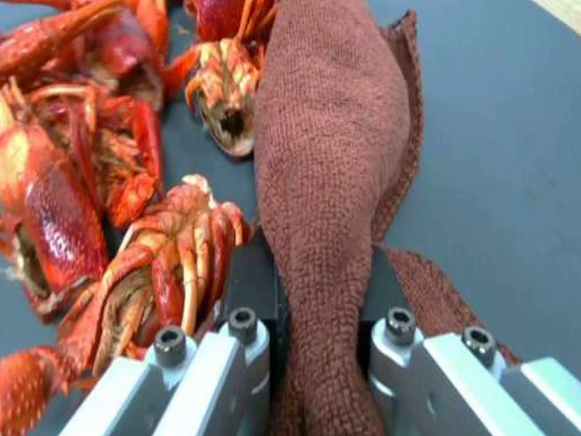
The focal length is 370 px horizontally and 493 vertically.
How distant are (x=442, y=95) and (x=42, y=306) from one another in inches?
8.55

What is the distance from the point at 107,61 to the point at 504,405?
0.188 meters

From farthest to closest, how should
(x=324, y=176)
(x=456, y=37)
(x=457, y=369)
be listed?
(x=456, y=37), (x=324, y=176), (x=457, y=369)

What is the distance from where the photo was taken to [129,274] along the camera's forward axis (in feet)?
0.389

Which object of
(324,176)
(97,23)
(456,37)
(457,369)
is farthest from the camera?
(456,37)

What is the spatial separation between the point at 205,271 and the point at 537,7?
0.987ft

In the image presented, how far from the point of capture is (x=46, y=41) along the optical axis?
156 mm

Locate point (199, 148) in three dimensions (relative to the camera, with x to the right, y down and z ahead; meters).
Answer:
(-0.046, -0.027, 0.188)

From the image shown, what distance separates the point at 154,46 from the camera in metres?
0.188

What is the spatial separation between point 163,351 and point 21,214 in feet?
0.302

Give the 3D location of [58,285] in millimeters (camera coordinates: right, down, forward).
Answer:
(-88, 19, 134)

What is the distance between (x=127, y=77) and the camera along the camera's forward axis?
180 mm

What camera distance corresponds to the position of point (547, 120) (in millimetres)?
217

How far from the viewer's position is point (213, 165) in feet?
0.608

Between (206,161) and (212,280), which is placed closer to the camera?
(212,280)

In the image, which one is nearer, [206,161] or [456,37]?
[206,161]

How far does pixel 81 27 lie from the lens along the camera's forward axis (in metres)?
0.171

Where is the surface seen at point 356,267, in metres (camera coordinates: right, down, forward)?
(0.018, 0.010, 0.101)

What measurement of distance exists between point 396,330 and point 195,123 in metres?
0.142

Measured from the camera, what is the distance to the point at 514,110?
21.8 centimetres

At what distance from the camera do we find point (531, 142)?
210 mm

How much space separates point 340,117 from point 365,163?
1.5cm

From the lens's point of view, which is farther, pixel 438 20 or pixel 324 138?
pixel 438 20
